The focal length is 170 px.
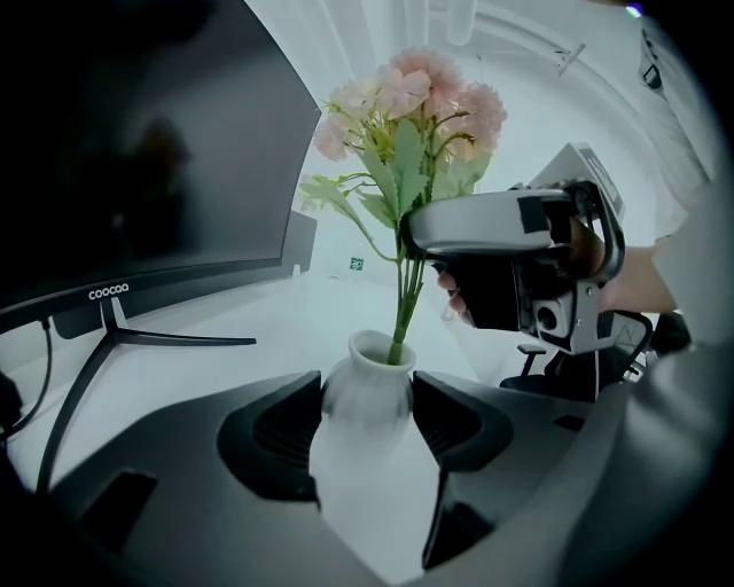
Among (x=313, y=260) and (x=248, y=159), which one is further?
(x=313, y=260)

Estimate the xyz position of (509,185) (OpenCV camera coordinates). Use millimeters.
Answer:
(864, -653, 777)

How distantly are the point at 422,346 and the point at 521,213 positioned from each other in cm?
33.3

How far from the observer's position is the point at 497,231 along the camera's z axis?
2.67 inches

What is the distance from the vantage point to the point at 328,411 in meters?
0.081

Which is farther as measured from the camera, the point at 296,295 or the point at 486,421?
the point at 296,295

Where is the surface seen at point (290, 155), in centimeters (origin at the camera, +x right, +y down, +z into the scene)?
(-14.5, -25.8, 25.9)

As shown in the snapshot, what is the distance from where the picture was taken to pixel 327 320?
15.26 inches

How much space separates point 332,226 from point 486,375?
1458mm

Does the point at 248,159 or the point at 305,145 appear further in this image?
the point at 305,145

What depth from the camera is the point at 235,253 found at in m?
0.231

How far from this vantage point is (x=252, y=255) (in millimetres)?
270

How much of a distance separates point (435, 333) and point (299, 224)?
58.7cm

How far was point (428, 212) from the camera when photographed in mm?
78

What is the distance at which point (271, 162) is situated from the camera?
0.225 m

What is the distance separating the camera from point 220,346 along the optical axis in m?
0.206
